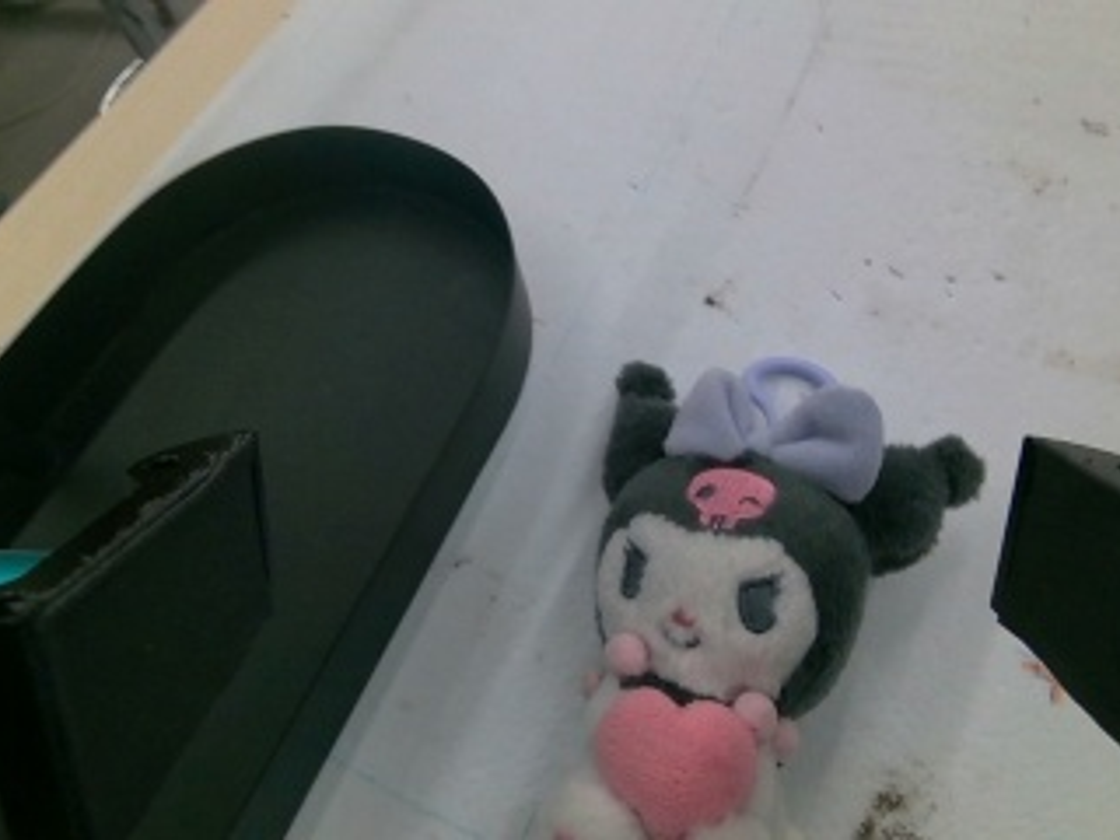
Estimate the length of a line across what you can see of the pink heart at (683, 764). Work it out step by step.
Real span ≈ 2.9 cm
Opposite edges: (600, 764), (754, 764)
Apparent span = 754 - 600 = 154 px
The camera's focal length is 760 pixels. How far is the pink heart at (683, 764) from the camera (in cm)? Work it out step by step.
Depth = focal length * real span / apparent span = 760 * 2.9 / 154 = 14.3 cm
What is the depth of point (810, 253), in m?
0.250
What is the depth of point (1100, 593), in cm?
6.9
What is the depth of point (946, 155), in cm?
26.2
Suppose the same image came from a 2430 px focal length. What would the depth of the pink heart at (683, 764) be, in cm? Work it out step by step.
Depth = focal length * real span / apparent span = 2430 * 2.9 / 154 = 45.8 cm
